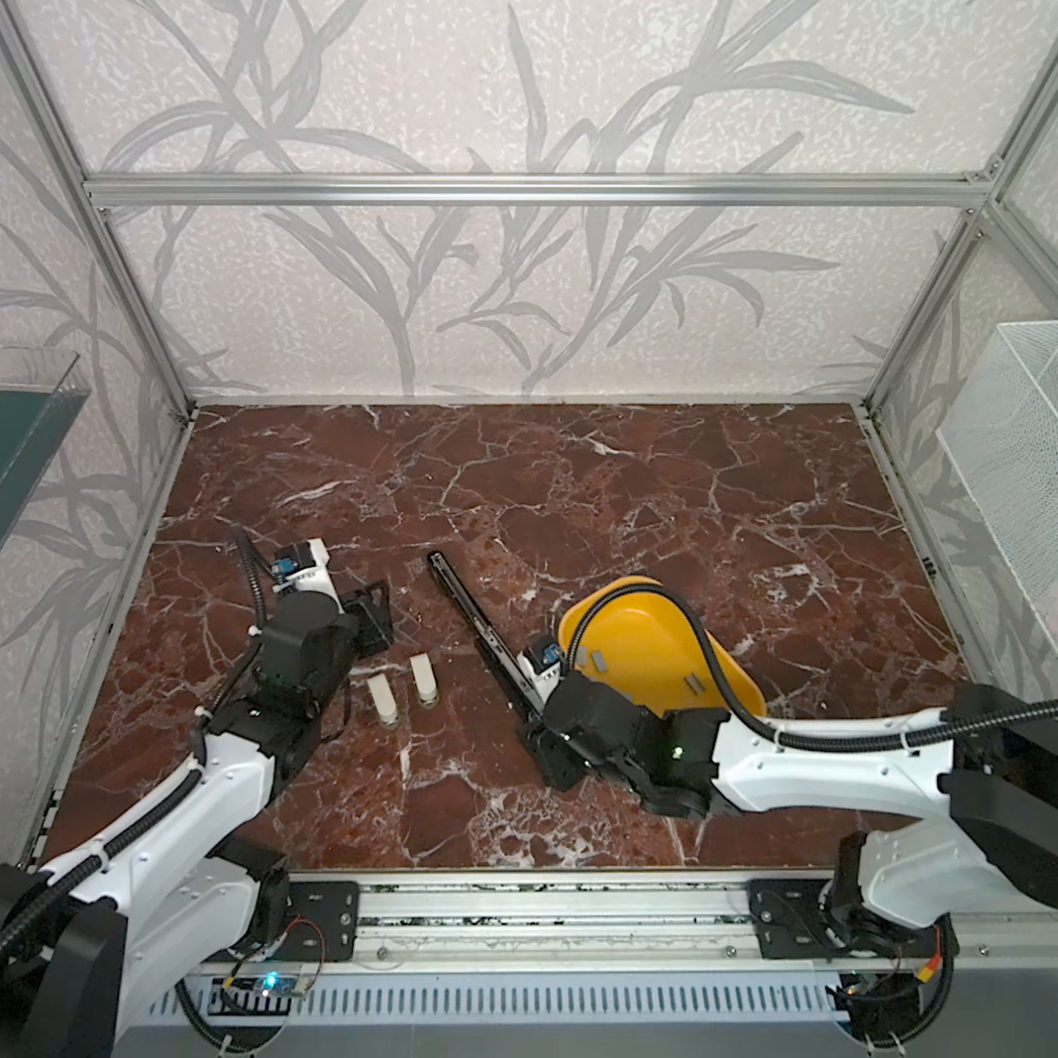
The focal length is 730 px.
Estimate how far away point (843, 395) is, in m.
1.279
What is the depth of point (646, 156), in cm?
96.0
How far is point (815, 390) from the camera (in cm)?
128.4
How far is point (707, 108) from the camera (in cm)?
90.9
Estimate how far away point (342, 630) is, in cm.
75.6
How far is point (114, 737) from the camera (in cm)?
87.9
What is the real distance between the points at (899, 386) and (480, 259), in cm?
73.4
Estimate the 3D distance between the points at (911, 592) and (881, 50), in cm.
69.8
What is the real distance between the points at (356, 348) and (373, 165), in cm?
31.6
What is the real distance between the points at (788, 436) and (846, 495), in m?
0.136
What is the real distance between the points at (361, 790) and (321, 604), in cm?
29.8
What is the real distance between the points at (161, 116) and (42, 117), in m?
0.132
